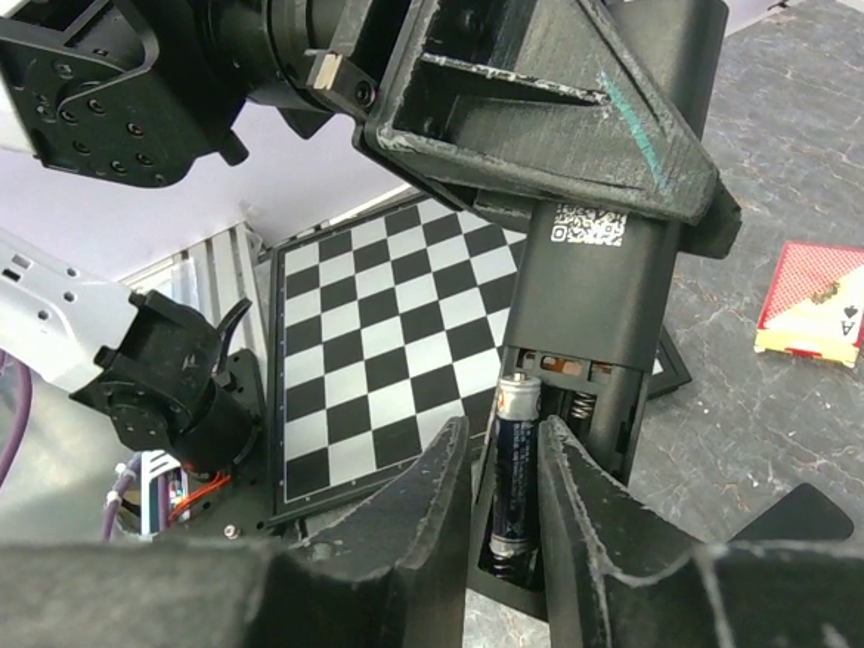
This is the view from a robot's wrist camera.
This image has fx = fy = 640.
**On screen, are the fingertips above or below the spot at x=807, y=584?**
above

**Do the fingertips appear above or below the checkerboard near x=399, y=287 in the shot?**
below

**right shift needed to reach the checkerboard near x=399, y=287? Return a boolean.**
false

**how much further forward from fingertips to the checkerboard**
32.0 centimeters

